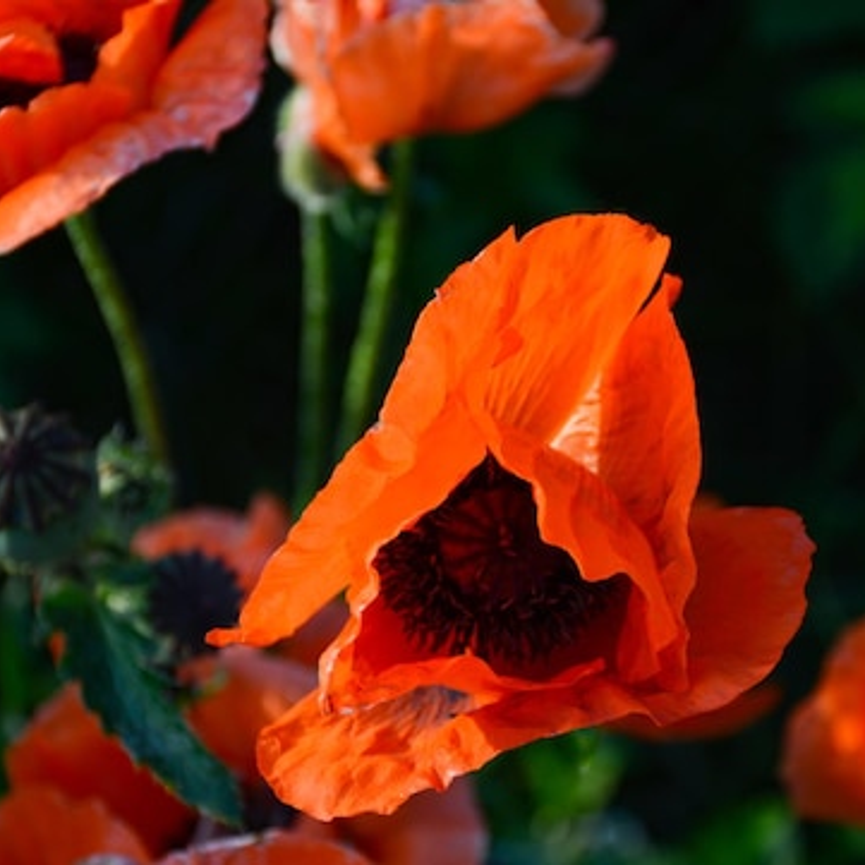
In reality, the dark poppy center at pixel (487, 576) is thirty-seven millimetres wide.
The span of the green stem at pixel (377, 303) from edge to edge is six millimetres.
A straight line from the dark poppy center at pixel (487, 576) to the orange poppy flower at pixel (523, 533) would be eleven millimetres long.
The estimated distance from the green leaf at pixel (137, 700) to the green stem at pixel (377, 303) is one hundred twenty-six millimetres.
